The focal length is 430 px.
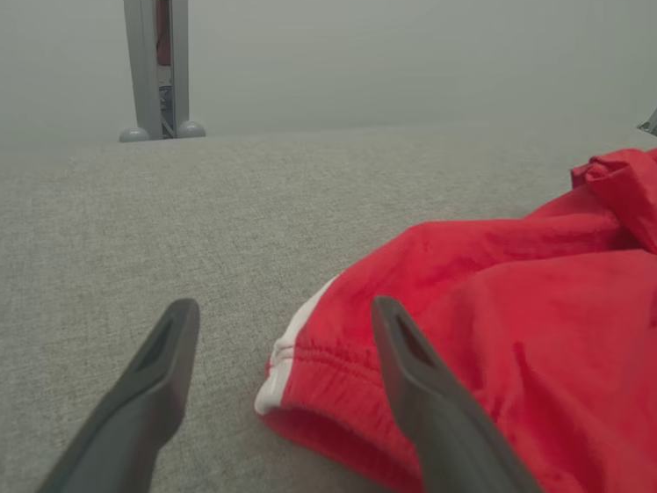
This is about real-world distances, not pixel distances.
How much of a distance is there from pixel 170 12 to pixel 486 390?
55.1 cm

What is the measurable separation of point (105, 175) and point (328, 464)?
0.22 m

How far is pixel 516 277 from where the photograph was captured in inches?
6.67

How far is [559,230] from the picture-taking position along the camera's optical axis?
0.684ft

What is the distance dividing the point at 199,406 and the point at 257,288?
2.50 inches

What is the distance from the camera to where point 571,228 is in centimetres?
21.0

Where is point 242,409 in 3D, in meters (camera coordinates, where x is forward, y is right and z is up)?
(0.148, -0.031, -0.059)

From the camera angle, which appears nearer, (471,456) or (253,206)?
(471,456)

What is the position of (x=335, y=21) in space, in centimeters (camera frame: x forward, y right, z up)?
(59.9, 0.8, 29.9)

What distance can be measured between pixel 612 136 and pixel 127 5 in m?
0.54

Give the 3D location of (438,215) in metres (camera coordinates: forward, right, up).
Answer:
(0.271, 0.066, 0.018)

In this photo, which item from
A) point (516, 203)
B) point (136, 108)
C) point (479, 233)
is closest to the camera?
point (479, 233)

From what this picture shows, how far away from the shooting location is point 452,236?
0.20 meters

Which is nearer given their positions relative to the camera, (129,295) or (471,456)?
(471,456)

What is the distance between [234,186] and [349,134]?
14.5 cm

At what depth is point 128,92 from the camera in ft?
1.76

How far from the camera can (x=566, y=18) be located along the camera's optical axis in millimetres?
744

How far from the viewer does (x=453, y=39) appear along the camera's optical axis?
0.69 metres

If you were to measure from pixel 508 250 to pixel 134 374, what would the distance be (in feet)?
0.57

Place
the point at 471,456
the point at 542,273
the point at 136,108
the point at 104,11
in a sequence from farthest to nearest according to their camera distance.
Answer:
the point at 136,108, the point at 104,11, the point at 542,273, the point at 471,456

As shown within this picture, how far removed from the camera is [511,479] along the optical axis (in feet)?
0.20

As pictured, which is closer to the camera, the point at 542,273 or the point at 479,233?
the point at 542,273

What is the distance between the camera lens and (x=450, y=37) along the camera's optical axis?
0.68 m
